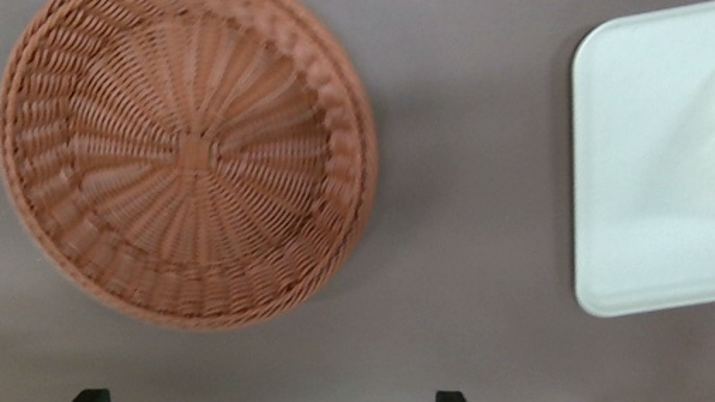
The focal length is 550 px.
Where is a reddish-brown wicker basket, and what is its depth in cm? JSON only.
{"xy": [185, 137], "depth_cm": 45.3}
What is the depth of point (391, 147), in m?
0.47
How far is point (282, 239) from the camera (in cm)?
48.1
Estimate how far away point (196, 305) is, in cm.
47.9
